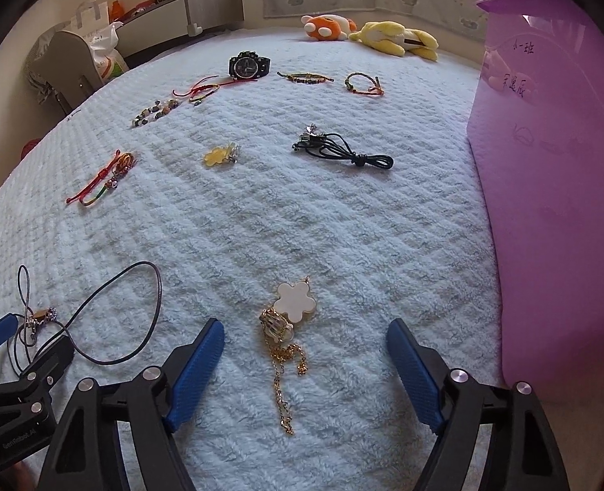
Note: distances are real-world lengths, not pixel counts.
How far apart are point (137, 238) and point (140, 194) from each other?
0.049 m

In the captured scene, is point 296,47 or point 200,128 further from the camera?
point 296,47

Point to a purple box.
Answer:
(549, 189)

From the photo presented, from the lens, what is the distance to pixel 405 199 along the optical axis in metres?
0.161

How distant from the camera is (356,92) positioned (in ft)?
0.918

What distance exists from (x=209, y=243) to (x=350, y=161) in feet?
0.394

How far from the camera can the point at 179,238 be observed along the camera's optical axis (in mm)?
142

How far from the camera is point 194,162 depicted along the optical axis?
188 mm

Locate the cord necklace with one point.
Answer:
(112, 311)

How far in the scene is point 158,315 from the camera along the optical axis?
0.113 metres

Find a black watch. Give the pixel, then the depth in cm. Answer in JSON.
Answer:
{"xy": [249, 65], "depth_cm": 32.0}

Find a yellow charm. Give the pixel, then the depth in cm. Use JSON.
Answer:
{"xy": [220, 154], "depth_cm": 18.9}

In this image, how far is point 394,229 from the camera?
0.145 m

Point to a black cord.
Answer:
(345, 150)

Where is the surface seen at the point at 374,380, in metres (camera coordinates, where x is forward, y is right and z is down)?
(0.096, 0.032, 0.059)

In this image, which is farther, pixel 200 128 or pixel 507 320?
pixel 200 128

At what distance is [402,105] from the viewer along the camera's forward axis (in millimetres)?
266

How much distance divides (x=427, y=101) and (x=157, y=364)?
1.345 ft

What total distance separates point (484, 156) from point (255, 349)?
0.752 feet

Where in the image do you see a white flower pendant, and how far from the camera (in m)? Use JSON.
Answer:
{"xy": [294, 301], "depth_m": 0.118}

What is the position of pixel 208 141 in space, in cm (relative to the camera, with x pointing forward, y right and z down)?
(20.5, -8.5, -9.7)

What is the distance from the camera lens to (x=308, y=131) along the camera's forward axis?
21.2 centimetres

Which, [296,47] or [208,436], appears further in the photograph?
[296,47]
